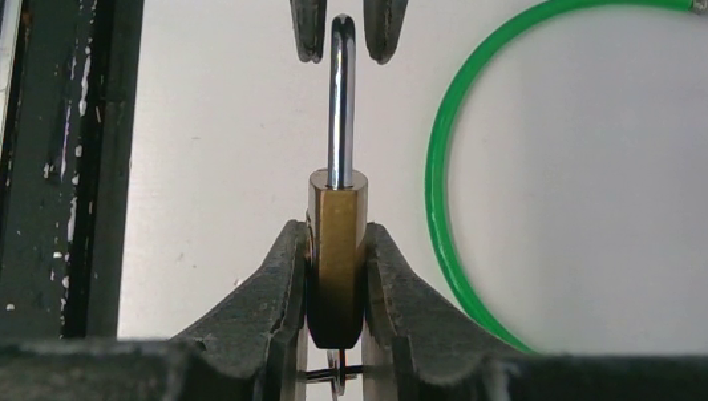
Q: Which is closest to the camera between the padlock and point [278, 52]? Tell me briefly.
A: The padlock is closer.
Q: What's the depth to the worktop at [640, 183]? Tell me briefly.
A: It's about 387 mm away.
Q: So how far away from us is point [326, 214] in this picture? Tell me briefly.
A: It's 108 mm away.
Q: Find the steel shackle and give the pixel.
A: [342, 104]
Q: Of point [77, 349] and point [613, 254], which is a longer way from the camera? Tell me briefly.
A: The farther one is point [613, 254].
